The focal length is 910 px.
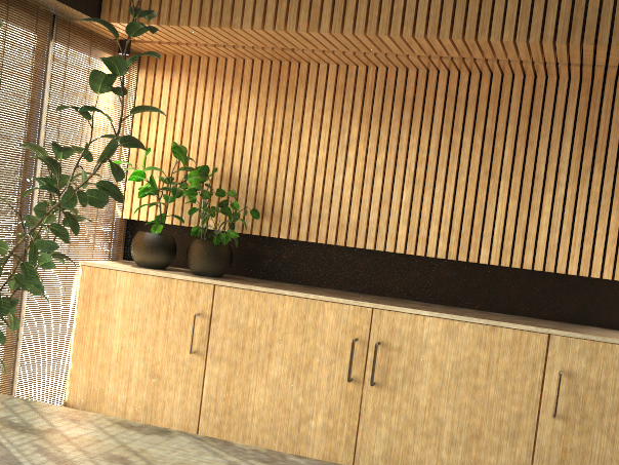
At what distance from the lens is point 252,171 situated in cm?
748

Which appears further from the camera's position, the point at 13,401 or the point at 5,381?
the point at 5,381

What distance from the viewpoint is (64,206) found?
190 inches

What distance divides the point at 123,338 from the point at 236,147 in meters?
1.81

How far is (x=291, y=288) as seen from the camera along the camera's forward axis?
696 cm

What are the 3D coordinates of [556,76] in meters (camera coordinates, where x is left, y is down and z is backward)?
(-1.81, -1.14, -6.83)

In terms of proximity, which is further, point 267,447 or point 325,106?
point 325,106

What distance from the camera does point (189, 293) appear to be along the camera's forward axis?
22.8 ft

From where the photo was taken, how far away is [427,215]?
7070 millimetres

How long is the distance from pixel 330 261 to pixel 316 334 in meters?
0.97

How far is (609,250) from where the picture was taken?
6.70 m

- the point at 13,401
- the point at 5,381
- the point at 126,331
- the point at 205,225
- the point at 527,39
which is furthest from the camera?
the point at 205,225

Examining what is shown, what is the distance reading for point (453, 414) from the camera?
6.37 metres

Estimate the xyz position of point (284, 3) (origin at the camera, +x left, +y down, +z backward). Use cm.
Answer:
(17, -155, -624)

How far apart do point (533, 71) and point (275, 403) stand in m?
3.08

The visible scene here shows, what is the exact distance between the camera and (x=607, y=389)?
6.10m

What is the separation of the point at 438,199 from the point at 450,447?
73.8 inches

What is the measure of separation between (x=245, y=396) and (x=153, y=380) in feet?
2.54

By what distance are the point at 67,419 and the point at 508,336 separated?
3.67 m

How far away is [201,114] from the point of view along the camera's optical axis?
7625 millimetres

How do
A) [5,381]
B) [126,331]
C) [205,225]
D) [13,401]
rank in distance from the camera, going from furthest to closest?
[205,225] → [126,331] → [5,381] → [13,401]

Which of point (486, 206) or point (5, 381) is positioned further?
point (486, 206)

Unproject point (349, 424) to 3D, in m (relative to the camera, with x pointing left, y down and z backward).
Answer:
(-0.29, 1.39, -6.58)
